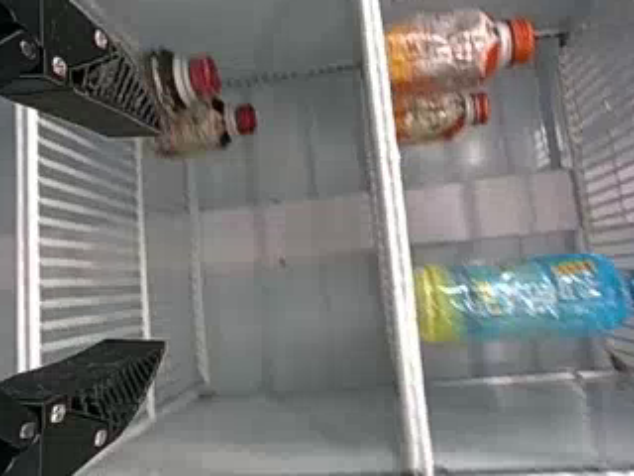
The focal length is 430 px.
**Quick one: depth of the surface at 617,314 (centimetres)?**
Close to 31.9 cm.

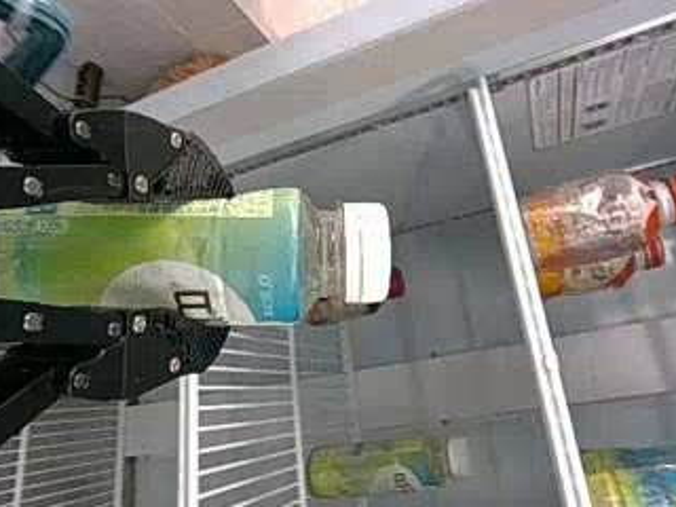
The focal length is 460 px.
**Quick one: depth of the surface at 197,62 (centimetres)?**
Close to 130.4 cm.

